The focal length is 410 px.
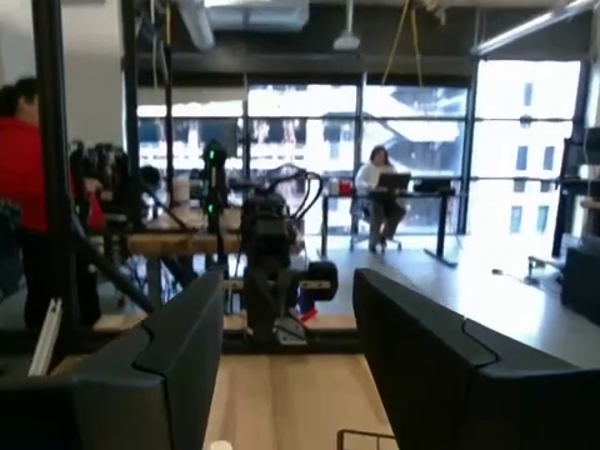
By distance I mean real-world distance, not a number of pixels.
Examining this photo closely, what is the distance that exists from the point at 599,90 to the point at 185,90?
426.2cm

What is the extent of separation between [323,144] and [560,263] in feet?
8.065

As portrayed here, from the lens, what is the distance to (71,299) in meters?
0.689

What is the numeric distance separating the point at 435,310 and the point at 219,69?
4.593 metres

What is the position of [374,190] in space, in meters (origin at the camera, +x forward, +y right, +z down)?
(4.367, 0.765, -0.362)

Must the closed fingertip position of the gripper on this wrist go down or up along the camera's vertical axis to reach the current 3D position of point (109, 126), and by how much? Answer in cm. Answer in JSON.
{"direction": "up", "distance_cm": 89.4}

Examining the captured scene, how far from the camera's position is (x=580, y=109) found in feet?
15.312

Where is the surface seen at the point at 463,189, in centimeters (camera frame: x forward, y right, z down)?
(479.4, 182.4, -40.5)

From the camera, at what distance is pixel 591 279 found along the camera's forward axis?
10.034 feet

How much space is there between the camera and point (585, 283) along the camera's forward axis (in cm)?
310.3

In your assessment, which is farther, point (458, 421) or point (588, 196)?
point (588, 196)

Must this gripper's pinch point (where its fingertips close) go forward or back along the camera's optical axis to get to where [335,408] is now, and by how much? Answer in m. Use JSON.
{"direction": "forward", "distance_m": 0.490}

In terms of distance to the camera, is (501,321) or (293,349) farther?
(501,321)

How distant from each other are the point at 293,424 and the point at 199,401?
0.537 metres

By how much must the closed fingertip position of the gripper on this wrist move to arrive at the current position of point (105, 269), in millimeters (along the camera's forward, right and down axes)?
(580, -343, 61)

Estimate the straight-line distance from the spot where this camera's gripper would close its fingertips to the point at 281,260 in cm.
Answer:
44.3

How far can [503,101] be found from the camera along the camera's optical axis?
4666 mm

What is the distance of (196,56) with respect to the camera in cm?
421.0

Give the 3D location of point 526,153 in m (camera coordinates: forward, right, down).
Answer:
(4.742, 2.488, -0.796)

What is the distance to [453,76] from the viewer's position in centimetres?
456.6

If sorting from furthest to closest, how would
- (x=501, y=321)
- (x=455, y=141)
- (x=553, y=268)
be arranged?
(x=455, y=141) > (x=553, y=268) > (x=501, y=321)

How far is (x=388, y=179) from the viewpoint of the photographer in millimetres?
4383

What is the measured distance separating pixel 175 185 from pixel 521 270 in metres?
3.225

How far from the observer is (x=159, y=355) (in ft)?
0.200

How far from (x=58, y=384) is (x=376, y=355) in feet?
0.240

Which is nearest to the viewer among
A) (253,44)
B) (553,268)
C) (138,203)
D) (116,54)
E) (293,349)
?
(293,349)
